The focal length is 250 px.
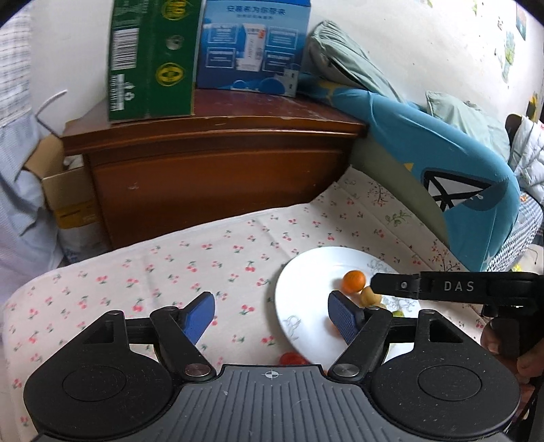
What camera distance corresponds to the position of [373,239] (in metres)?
0.403

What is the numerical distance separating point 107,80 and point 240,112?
0.636ft

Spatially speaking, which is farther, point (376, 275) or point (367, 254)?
point (367, 254)

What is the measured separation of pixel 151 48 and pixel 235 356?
0.359 meters

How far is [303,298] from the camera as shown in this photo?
302 mm

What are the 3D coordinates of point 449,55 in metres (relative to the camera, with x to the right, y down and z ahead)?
(0.859, -0.871, 0.766)

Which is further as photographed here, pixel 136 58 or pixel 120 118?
pixel 120 118

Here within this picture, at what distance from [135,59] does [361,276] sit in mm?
395

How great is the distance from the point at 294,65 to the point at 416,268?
478mm

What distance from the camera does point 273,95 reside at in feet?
1.660

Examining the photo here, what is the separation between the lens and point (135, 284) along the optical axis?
0.279 meters

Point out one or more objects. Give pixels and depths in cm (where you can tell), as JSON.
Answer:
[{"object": "yellow fruit", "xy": [370, 296]}, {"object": "green box", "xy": [149, 61], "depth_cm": 22.2}, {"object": "red fruit", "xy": [291, 359], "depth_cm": 22.9}, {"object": "brown wooden cabinet", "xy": [217, 177], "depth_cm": 37.8}, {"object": "blue box", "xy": [251, 44], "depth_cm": 44.1}, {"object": "blue cushion", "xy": [441, 170], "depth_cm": 29.9}]

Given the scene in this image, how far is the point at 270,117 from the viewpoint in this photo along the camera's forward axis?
331 millimetres

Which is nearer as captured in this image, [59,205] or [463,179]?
[463,179]

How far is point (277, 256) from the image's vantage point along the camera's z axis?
0.361m

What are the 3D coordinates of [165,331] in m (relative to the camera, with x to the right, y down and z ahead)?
(-0.037, 0.034, 0.079)

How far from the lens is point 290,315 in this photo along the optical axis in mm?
274

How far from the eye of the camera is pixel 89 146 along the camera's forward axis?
0.248m
